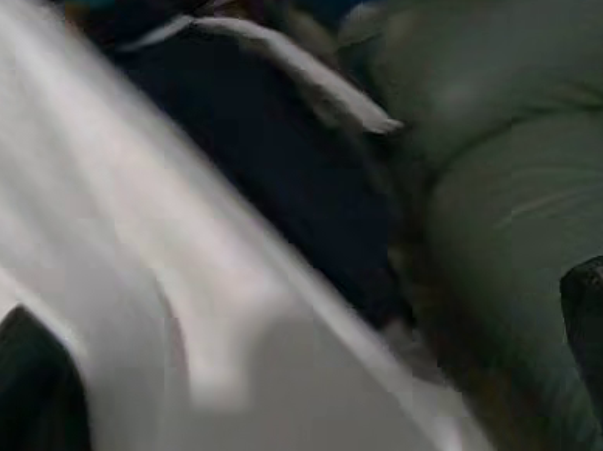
(1) What's the depth to the point at column 506, row 84 (centimetres)?
Solution: 79.6 centimeters
(2) What's the depth to the point at column 602, row 144 (centimetres)?
Solution: 75.7 centimeters
(3) What's the depth to the point at column 448, row 189 (centimetres)?
Solution: 78.5 centimeters
(4) What's the depth to the point at column 265, row 65 (centimetres)?
Solution: 51.8 centimeters
(5) What's the depth to the point at column 597, row 158 (centimetres)?
Solution: 74.3 centimeters
(6) What's the depth to the point at column 298, row 55 (centimetres)?
Solution: 55.8 centimeters
